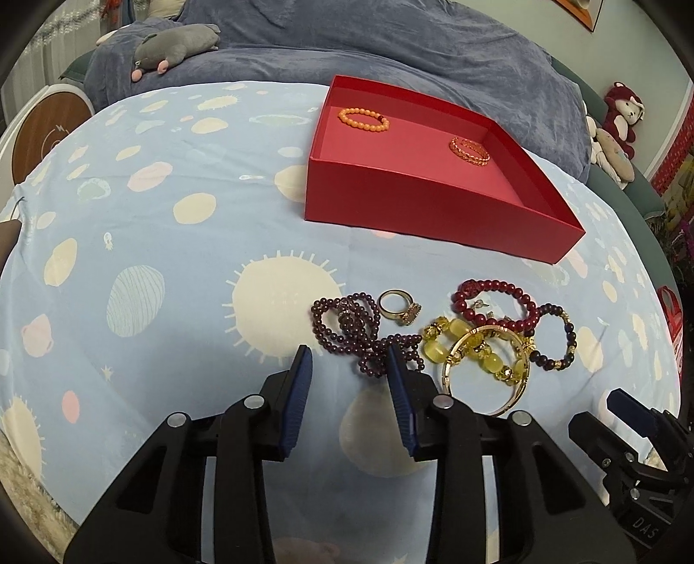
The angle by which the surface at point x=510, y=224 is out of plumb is 1°.
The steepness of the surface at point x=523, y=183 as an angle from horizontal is 90°.
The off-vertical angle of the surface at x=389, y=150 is 89°.
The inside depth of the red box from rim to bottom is 5 centimetres.
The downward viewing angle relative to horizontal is 55°.
